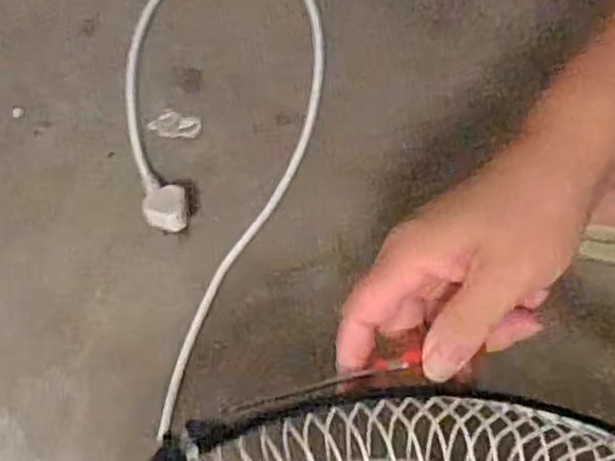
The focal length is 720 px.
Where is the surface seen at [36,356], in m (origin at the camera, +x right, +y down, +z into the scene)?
(-0.195, 0.091, 0.505)

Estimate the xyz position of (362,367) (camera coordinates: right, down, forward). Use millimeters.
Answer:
(24, 63, 342)

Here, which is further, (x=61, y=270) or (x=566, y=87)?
(x=61, y=270)

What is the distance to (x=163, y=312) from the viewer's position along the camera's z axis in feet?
1.720

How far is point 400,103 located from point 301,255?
152 mm

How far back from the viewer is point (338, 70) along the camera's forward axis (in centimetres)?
56.7

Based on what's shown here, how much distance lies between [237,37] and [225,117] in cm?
6.7

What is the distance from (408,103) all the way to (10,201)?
31.5 cm

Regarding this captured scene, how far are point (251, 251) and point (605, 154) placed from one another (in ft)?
0.824

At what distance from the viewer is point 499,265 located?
32.4 centimetres

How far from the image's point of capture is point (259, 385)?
0.505 metres

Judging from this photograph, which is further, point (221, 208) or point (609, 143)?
point (221, 208)

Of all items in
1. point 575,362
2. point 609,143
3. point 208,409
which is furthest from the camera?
point 575,362

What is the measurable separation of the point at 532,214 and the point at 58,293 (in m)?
0.339

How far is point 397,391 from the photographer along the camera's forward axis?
1.127ft

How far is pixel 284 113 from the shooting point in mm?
554

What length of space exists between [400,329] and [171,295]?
21.7cm

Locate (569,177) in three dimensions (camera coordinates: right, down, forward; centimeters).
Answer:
(11.0, -2.3, 32.5)

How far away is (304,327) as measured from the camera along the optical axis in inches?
20.47

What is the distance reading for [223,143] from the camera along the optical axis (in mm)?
541

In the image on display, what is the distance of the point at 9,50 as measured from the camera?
1.734 ft

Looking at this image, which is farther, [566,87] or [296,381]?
[296,381]

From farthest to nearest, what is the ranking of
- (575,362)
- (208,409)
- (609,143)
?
(575,362) > (208,409) > (609,143)
